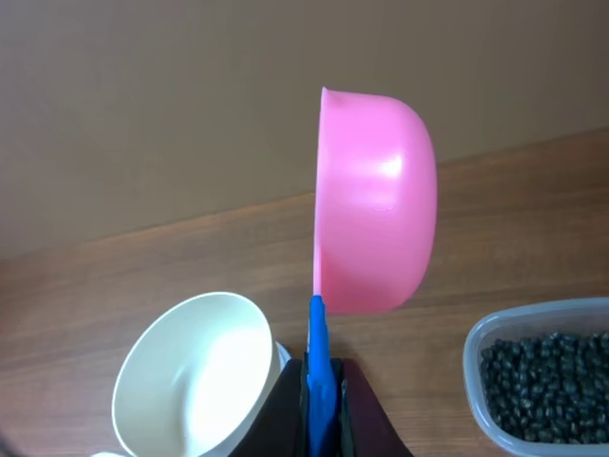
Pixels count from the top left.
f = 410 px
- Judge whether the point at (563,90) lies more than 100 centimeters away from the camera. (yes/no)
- No.
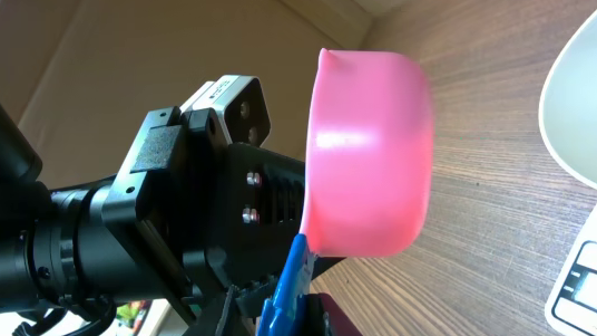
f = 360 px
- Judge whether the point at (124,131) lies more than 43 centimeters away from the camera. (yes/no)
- Yes.
